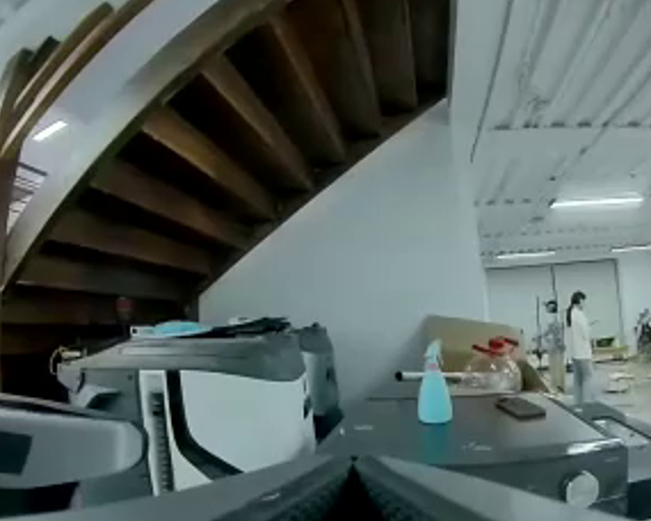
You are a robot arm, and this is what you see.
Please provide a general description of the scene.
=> The photo shows an indoor workspace beneath a staircase with dark wooden steps, set against a white wall. Grey and white equipment stands in the foreground, alongside a dark grey surface holding several items. In the background on the right, people are standing in a bright room with long ceiling lights.
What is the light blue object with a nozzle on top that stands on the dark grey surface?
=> It is a spray bottle.
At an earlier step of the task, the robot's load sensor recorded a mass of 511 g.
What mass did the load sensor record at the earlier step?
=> 511 g
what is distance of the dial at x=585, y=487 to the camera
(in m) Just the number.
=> 0.4
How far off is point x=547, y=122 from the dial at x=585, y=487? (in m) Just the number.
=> 3.0
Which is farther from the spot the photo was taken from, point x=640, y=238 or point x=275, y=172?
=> point x=640, y=238
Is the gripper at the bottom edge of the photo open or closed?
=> It appears closed or nearly closed.
